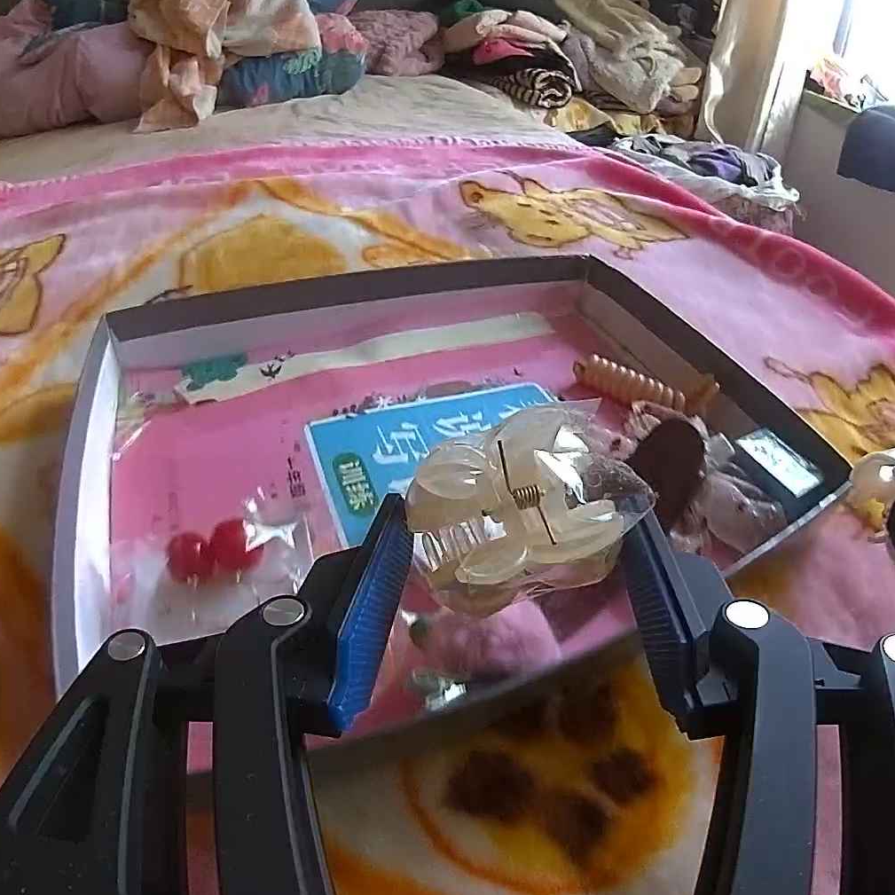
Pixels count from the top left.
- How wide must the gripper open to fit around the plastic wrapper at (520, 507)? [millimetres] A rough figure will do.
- Approx. 47 mm.
